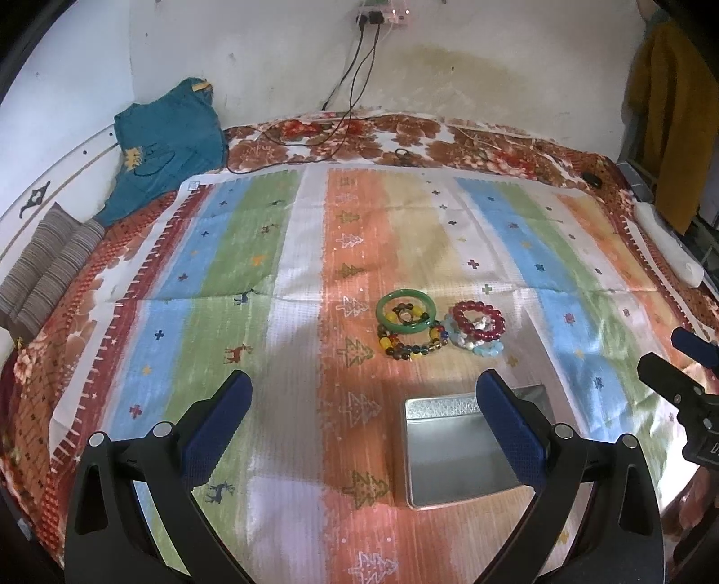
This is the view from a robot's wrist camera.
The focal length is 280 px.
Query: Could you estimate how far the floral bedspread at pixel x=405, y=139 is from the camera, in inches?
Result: 28.8 in
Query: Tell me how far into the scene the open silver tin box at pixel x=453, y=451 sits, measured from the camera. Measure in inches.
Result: 9.0 in
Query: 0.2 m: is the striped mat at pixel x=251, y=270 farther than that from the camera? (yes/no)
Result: Yes
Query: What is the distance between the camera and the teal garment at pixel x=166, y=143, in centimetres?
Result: 57.4 cm
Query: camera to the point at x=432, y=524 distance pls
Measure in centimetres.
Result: 18.0 cm
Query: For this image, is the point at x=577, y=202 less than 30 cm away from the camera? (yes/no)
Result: No
